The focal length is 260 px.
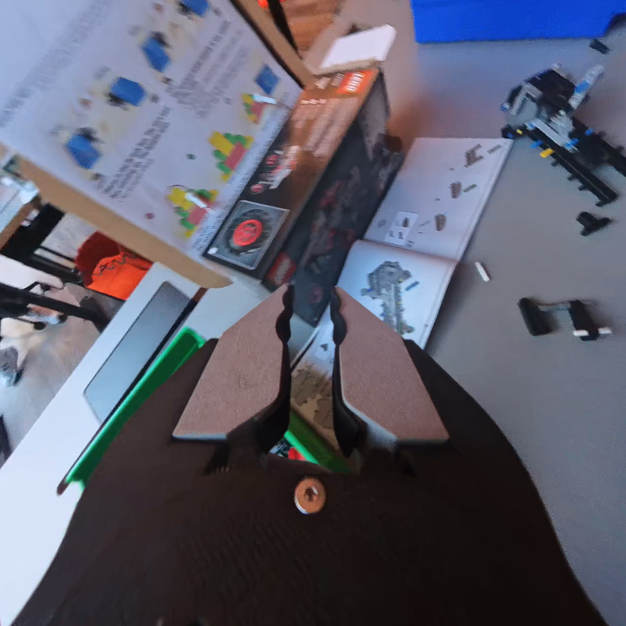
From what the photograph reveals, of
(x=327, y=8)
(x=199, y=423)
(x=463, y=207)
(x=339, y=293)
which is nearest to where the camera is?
(x=199, y=423)

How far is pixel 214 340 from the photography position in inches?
3.71

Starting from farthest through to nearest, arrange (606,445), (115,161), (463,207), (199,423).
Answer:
(463,207), (115,161), (606,445), (199,423)

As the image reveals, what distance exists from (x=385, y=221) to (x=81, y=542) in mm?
389

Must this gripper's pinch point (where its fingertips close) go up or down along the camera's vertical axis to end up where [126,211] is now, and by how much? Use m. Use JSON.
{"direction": "up", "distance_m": 0.095}

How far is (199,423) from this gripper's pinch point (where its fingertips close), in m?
0.100

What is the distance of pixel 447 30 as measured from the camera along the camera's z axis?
42.7 cm

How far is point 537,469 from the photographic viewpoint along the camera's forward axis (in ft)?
0.752

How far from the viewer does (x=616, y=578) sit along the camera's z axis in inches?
7.62

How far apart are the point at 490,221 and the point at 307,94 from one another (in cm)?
26.4

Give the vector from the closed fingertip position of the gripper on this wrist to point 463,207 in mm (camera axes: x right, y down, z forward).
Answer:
(191, -119, 181)

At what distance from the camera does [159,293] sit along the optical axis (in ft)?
1.646

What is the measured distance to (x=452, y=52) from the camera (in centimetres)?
43.4

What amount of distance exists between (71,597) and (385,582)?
1.86 inches

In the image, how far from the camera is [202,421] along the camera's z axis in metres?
0.067

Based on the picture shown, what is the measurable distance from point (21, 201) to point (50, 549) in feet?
4.466

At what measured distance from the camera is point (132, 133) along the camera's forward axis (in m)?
0.277

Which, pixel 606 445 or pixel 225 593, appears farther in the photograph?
pixel 606 445

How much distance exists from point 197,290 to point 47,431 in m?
0.381

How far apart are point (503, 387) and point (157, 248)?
1.305 ft

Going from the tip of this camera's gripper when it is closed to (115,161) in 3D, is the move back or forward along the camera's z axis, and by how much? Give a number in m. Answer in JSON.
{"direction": "forward", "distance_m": 0.120}

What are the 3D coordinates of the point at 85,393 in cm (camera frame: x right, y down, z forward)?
(-41.5, 14.7, 48.0)

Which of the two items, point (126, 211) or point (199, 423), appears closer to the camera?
point (199, 423)

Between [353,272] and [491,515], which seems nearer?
[491,515]

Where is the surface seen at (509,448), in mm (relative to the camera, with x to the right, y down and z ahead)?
(46, 32, 61)

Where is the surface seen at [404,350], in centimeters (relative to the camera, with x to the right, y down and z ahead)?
(3.1, 1.3, 9.0)

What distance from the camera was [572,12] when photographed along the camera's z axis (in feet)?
1.098
